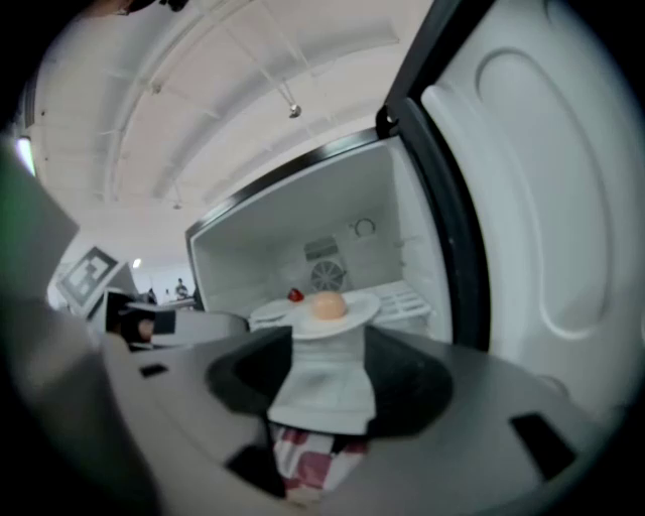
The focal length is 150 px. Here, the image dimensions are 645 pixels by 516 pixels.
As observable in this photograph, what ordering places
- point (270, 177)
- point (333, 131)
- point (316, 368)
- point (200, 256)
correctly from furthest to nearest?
point (333, 131) → point (316, 368) → point (200, 256) → point (270, 177)

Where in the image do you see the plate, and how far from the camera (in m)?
(353, 318), 0.187 m

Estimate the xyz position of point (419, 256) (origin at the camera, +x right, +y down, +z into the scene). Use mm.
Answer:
(114, 4, 167)

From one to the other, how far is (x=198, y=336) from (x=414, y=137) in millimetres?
227

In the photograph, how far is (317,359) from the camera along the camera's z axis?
0.394 metres

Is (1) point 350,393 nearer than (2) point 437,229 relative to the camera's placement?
No

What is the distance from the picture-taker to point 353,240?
1.161 ft

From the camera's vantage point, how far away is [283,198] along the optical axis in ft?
0.656

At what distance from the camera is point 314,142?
252.9cm

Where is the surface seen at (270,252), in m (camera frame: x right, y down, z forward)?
(-0.159, -0.001, 0.427)

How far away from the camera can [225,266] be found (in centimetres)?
29.5

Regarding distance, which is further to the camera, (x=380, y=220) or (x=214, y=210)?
(x=380, y=220)

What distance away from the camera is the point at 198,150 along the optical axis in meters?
1.810

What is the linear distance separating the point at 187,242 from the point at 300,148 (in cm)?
311.3

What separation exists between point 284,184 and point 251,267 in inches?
10.59

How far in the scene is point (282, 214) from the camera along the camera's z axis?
0.817 ft

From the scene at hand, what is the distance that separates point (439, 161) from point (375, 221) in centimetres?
26.2

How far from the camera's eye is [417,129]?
0.261 feet
